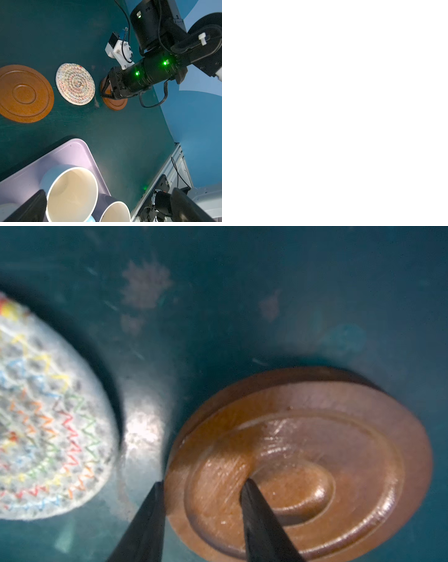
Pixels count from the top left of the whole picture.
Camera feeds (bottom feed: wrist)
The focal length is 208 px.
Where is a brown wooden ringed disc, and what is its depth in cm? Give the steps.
Location: (319, 453)
Endpoints: (166, 474), (432, 464)
Apparent span = sqrt((432 - 166)**2 + (474 - 464)**2) = 266 px
Real span ~ 10.3 cm
Distance = focal length * real span / apparent span = 208 * 10.3 / 266 = 8.1 cm
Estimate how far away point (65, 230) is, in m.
0.061
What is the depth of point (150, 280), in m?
0.066
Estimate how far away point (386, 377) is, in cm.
7.8
